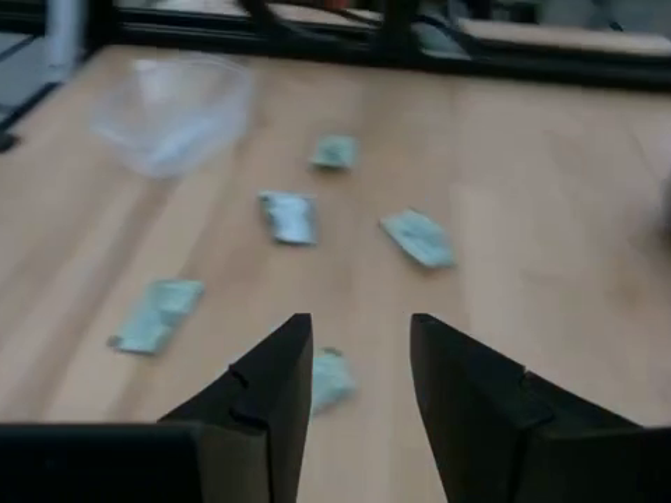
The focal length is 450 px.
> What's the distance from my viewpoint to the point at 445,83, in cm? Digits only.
52.9
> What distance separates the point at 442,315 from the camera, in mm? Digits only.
298
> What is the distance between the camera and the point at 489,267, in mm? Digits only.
330
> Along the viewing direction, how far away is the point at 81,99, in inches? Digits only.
18.2
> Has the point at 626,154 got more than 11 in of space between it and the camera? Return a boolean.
True
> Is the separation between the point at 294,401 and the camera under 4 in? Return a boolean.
True
